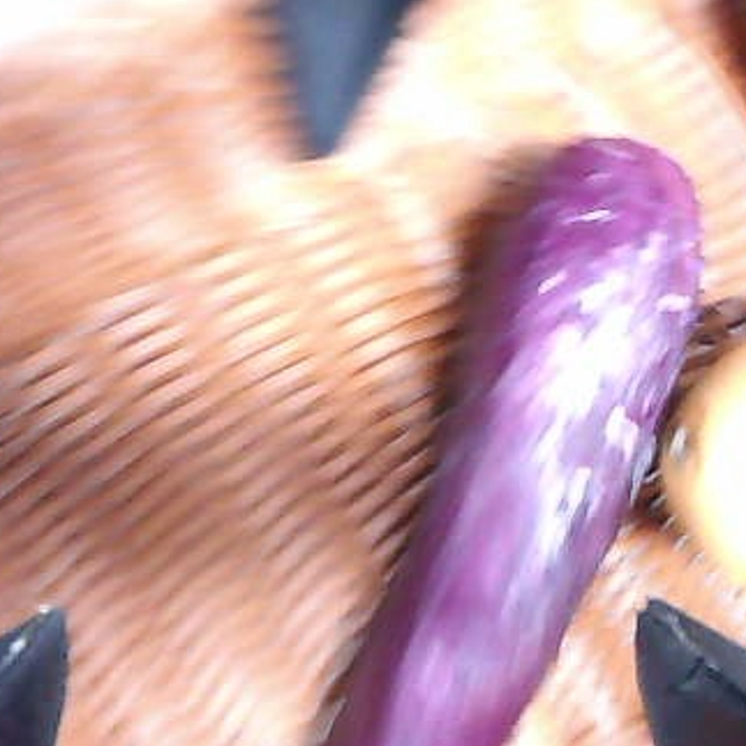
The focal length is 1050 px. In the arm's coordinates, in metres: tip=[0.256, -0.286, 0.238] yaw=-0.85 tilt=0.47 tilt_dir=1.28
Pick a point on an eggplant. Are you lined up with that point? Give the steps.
Eggplant: at (534, 493)
Where the gripper would land: (429, 590)
Offset right in the picture ~ 0.017 m
Offset up in the picture ~ 0.017 m
Picture right, in the arm's axes = (cos(yaw), sin(yaw)) = (cos(-0.85), sin(-0.85)) = (0.660, -0.751)
Picture up, in the arm's axes = (-sin(yaw), cos(yaw)) = (0.751, 0.660)
Move = offset right * picture right + offset up * picture up = 0.017 * (0.660, -0.751) + 0.017 * (0.751, 0.660) = (0.024, -0.002) m
Goal = tip + move = (0.256, -0.286) + (0.024, -0.002) = (0.280, -0.288) m
Distance to move = sqrt(0.024**2 + (-0.002)**2) = 0.024 m
Lined up (within 0.02 m)? 0.024 >= 0.02, so no
